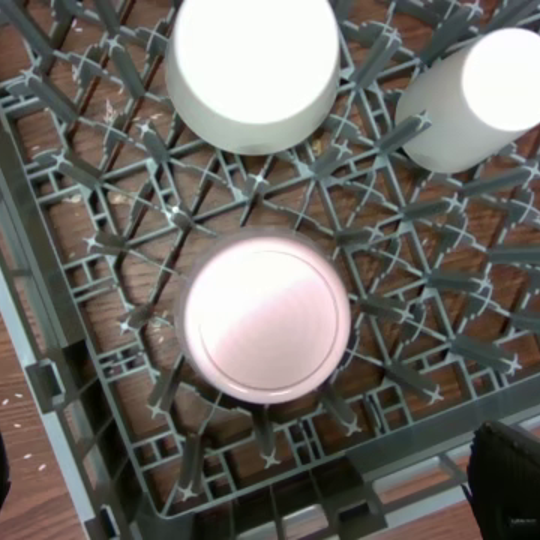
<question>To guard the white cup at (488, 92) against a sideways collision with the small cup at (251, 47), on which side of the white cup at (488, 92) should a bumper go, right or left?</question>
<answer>left</answer>
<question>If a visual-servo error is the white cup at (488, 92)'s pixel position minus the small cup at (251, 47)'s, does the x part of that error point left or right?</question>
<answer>right</answer>
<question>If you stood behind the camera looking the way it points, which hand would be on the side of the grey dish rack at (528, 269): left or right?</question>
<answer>right</answer>
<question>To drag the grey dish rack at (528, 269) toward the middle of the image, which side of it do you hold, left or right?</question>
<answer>left</answer>
